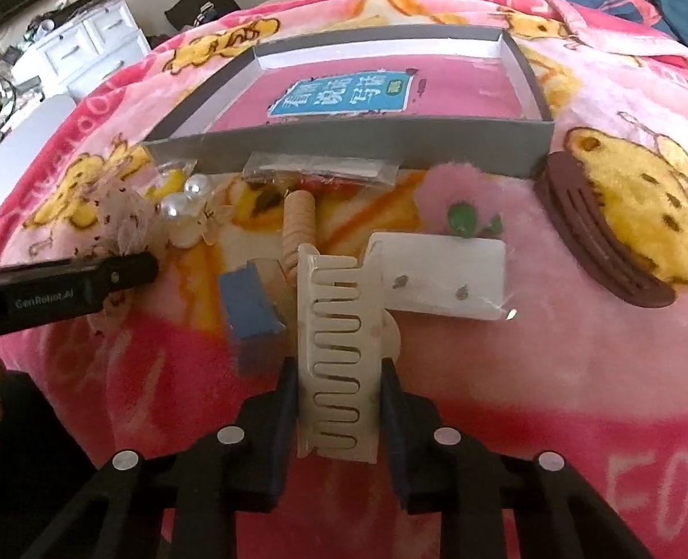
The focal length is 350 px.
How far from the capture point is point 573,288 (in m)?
0.135

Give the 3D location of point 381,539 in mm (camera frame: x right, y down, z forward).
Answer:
(14, 97, 104)

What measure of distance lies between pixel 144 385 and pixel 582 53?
0.512 m

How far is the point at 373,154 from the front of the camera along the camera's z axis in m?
0.202

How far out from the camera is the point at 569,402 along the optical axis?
0.358ft

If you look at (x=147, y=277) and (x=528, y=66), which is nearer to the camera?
(x=147, y=277)

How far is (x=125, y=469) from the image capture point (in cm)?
5.7

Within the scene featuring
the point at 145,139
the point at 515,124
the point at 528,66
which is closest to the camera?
the point at 515,124

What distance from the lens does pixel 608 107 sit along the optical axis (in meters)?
0.214

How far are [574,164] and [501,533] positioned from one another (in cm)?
18.6

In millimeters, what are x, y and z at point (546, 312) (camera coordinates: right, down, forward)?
(87, 14, 132)

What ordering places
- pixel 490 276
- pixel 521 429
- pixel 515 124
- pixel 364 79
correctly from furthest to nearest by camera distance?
pixel 364 79
pixel 515 124
pixel 490 276
pixel 521 429

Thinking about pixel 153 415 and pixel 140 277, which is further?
pixel 140 277

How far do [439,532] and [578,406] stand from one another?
71mm

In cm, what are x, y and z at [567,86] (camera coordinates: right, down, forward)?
(21.0, -18.0, 24.1)

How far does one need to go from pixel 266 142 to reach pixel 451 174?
0.123 meters

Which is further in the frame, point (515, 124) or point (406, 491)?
point (515, 124)

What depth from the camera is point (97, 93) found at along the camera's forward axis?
430 millimetres

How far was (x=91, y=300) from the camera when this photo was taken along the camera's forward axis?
124 millimetres

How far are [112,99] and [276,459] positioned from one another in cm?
63.1

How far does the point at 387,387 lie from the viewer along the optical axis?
0.101 metres

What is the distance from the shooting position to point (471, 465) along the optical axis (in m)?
0.064

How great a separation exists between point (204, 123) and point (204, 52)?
1.101 feet
